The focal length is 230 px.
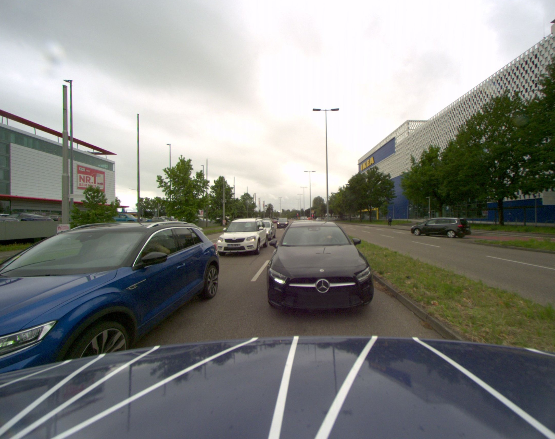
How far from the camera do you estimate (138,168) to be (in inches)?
894

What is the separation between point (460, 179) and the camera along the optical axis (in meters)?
26.7

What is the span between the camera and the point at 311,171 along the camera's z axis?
52.4 meters

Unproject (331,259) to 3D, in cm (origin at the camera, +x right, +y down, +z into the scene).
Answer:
(97, 70, 405)

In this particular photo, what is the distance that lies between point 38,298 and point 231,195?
48480 millimetres

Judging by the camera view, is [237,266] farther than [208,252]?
Yes

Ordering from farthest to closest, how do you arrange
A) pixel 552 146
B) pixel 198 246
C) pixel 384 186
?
pixel 384 186 > pixel 552 146 > pixel 198 246

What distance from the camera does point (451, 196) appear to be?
30747 mm

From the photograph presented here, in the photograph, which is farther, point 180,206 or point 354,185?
point 354,185

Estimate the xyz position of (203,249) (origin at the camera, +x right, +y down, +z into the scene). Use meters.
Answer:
(-1.45, 0.60, 4.74)

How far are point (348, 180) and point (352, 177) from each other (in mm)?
6901

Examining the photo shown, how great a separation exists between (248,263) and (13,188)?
3488 inches

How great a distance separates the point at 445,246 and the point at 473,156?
21.4 metres

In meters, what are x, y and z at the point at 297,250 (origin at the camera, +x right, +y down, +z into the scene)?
(0.51, 0.77, 5.78)

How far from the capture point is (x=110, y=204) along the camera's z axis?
65.6ft

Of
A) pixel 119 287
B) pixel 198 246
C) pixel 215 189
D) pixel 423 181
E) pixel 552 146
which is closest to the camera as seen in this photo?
pixel 119 287

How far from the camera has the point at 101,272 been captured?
389 cm

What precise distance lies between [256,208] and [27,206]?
2432 inches

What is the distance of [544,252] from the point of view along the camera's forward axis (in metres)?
9.42

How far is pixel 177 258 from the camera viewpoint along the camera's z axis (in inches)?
150

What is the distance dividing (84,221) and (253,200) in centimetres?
5753

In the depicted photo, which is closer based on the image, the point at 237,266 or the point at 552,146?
the point at 237,266

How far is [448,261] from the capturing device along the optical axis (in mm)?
7973
